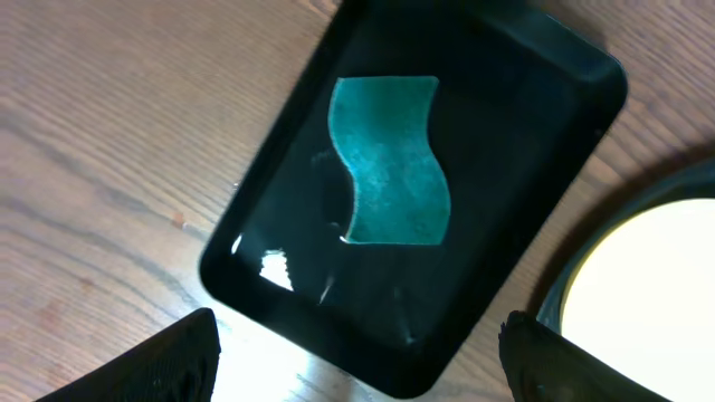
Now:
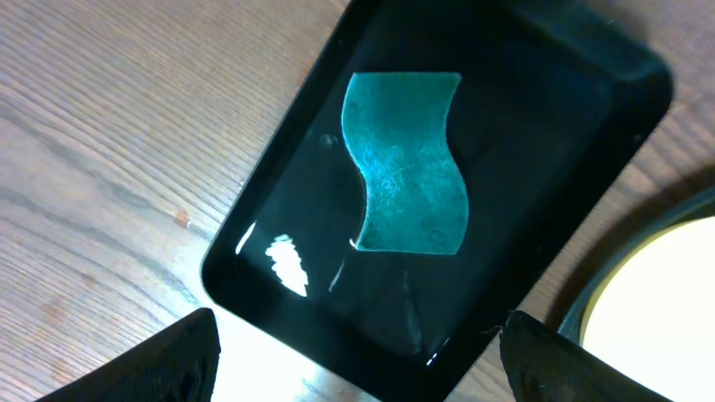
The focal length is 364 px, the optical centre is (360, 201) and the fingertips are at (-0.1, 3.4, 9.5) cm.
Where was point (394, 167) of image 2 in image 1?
[380, 164]
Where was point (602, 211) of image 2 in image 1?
[574, 202]
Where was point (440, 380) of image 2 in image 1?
[427, 368]
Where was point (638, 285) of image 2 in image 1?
[609, 269]
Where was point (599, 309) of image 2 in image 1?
[574, 294]
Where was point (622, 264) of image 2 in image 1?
[593, 249]
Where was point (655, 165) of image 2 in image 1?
[619, 159]
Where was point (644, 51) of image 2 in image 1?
[602, 54]
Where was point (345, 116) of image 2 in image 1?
[333, 118]
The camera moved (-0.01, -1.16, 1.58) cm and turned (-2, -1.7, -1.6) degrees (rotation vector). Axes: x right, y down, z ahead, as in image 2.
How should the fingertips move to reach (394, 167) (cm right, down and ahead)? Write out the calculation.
Match in image 1: (380, 164)
Lens distortion: small
Without the rotation = (380, 164) rotated by (2, 1.7, 1.6) degrees = (392, 152)
Disparity in y = 152 - 167 = -15 px
Pixels from centre = 152 - 201 = -49 px
Depth = (focal length * move down - pixels from centre * move ahead) / disparity = (364 * (-1.16) - (-49) * 1.58) / (-15) = (-422.24 - (-77.42)) / (-15) = -344.82 / (-15) = 23.0 cm
Right of the camera = (x - centre x) * depth / focal length = (394 - 360) * 23.0 / 364 = 2.1 cm
Down from the camera = (y - centre y) * depth / focal length = (167 - 201) * 23.0 / 364 = -2.1 cm
From the fingertips = (right, down, depth) - fingertips = (2.1, -2.1, 23.0) - (-0.1, 3.4, 9.5) = (2.2, -5.5, 13.5) cm
Between the fingers? no
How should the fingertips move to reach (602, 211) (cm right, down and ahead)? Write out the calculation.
Match in image 1: (574, 202)
Lens distortion: small
Without the rotation = (574, 202) rotated by (2, 1.7, 1.6) degrees = (589, 195)
Disparity in y = 195 - 211 = -16 px
Pixels from centre = 195 - 201 = -6 px
Depth = (focal length * move down - pixels from centre * move ahead) / disparity = (364 * (-1.16) - (-6) * 1.58) / (-16) = (-422.24 - (-9.48)) / (-16) = -412.76 / (-16) = 25.8 cm
Right of the camera ≈ 17.4 cm
Down from the camera ≈ 0.7 cm
From the fingertips = (right, down, depth) - fingertips = (17.4, 0.7, 25.8) - (-0.1, 3.4, 9.5) = (17.5, -2.7, 16.3) cm
Between the fingers? no
